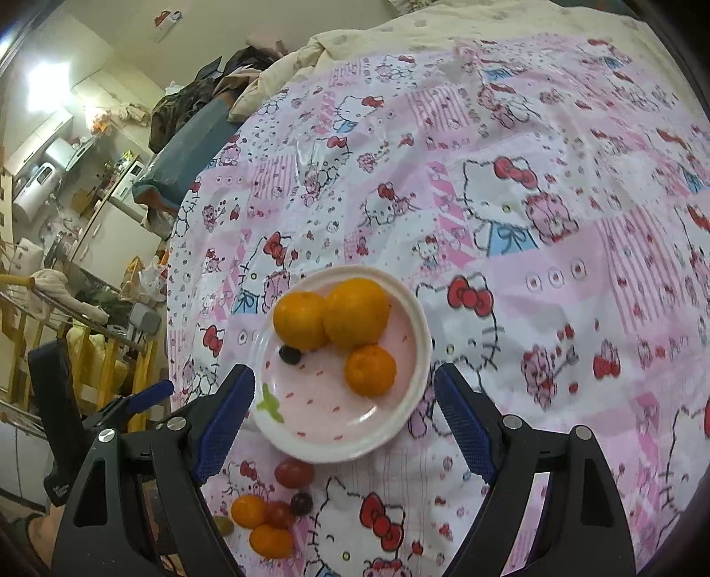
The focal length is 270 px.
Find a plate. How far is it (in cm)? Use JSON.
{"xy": [304, 407], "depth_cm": 26.0}
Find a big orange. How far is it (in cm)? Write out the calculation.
Pixel: (356, 313)
Edges: (323, 320), (389, 304)
Size in pixels = sqrt((389 - 323)**2 + (320 - 304)**2) = 68 px
Actual size ~ 6.0 cm
Depth = focal length * actual size / size in pixels = 270 * 6.0 / 68 = 23.8 cm
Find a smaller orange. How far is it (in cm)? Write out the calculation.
Pixel: (371, 367)
Edges: (370, 345), (370, 397)
Size in pixels = 397 - 345 = 52 px
Actual size ~ 4.4 cm
Depth = focal length * actual size / size in pixels = 270 * 4.4 / 52 = 22.8 cm
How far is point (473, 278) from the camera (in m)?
0.22
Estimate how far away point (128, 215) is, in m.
1.91
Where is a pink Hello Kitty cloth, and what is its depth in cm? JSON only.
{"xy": [531, 183], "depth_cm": 21.8}
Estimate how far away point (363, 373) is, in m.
0.22
